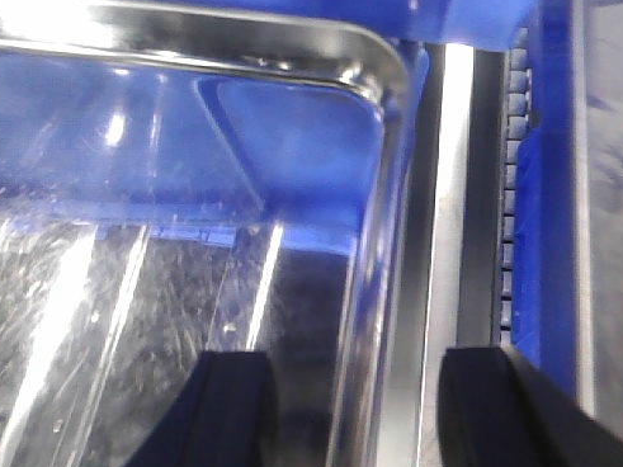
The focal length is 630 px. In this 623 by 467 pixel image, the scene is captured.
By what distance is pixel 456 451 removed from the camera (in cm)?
10.4

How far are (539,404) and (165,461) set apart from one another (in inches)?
2.16

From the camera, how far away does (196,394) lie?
10.4 centimetres

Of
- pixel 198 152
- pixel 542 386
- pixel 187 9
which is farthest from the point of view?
pixel 198 152

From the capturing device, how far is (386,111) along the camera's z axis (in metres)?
0.220

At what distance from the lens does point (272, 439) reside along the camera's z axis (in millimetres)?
111

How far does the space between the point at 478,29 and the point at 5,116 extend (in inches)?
8.40

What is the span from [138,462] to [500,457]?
1.94 inches

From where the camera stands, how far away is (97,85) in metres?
0.255

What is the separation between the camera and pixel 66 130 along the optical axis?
0.979 ft

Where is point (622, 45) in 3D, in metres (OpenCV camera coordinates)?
(0.104, -0.063, 0.206)

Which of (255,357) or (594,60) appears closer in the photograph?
(255,357)

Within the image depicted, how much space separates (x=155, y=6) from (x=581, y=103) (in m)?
0.152

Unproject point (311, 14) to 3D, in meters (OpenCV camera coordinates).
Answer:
(0.000, -0.079, 0.225)

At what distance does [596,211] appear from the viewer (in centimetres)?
19.1

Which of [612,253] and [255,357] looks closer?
[255,357]

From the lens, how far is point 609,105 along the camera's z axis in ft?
0.650

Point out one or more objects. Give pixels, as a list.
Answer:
- steel track (448, 188)
- silver tray (132, 253)
